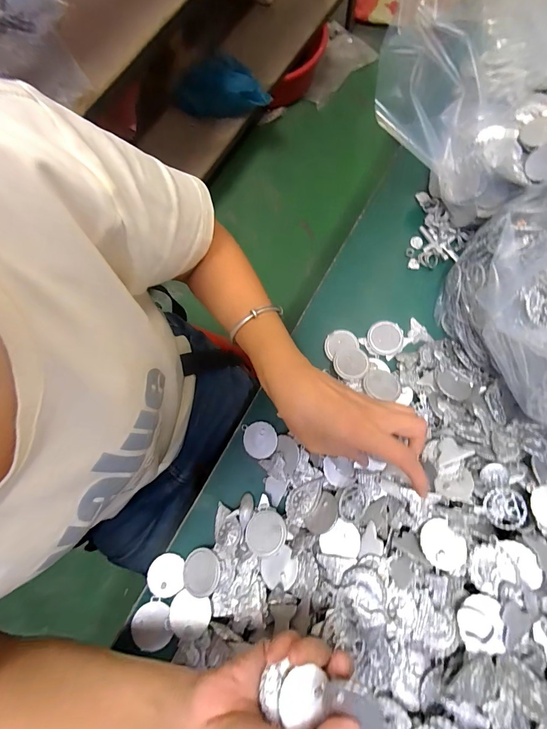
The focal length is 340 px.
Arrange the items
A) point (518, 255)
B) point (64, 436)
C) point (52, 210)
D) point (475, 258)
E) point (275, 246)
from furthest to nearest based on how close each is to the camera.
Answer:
point (275, 246) → point (475, 258) → point (518, 255) → point (64, 436) → point (52, 210)

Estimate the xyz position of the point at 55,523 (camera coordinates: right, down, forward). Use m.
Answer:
(-0.150, 0.108, 0.258)

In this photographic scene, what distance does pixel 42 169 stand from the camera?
16.6cm

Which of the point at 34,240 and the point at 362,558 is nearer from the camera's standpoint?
the point at 34,240

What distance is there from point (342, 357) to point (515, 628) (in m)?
0.263

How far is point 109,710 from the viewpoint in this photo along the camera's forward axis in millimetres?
275

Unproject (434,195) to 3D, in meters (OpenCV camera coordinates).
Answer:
(0.207, -0.217, 0.402)

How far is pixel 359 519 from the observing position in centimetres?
33.4

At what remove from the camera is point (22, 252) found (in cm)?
18.0

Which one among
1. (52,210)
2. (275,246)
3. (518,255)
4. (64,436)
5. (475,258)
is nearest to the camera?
(52,210)

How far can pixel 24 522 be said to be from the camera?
0.242m

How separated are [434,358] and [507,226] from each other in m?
0.151

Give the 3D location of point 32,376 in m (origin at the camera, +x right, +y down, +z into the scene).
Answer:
(-0.135, 0.005, 0.203)

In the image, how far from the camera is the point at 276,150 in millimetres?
1211

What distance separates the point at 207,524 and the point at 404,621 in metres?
0.200

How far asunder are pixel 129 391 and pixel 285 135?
1.320 meters

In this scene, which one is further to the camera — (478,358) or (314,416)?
(478,358)

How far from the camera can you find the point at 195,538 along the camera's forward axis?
1.226 ft

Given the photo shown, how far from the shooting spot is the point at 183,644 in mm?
351

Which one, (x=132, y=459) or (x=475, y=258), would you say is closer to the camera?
(x=132, y=459)

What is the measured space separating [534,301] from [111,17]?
1.103 m

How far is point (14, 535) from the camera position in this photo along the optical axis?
0.783 feet

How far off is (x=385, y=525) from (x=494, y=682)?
0.120 meters
